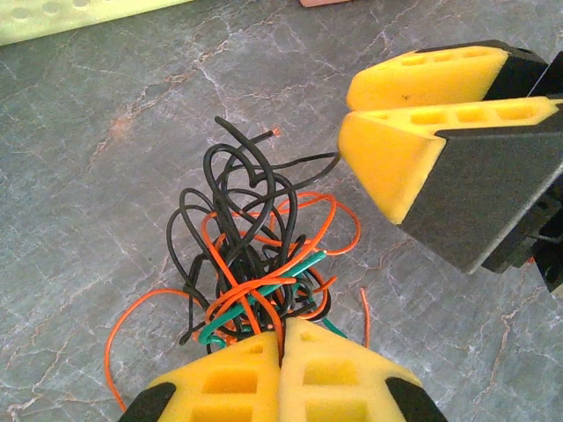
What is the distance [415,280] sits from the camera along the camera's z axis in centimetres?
22.4

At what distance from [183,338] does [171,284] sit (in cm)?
2.9

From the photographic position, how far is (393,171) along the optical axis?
11.2 centimetres

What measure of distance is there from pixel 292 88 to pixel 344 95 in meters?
0.037

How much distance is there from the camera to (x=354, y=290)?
21.3cm

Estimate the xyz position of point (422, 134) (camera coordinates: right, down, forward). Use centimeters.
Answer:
(4.3, -2.3, 10.2)

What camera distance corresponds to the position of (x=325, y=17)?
0.246 meters

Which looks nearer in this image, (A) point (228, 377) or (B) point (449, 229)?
(A) point (228, 377)

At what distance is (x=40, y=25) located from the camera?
18.6 centimetres

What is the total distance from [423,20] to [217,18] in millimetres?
160

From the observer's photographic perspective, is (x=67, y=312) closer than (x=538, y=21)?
Yes

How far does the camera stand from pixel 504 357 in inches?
8.99

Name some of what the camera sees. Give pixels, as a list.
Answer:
- cables (252, 258)

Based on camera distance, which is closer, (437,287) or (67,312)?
(67,312)

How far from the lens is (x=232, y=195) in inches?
8.10

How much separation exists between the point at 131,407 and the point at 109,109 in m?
0.182

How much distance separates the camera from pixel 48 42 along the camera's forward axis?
0.646 ft

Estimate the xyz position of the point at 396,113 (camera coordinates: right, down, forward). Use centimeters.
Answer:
(4.0, -3.3, 11.5)
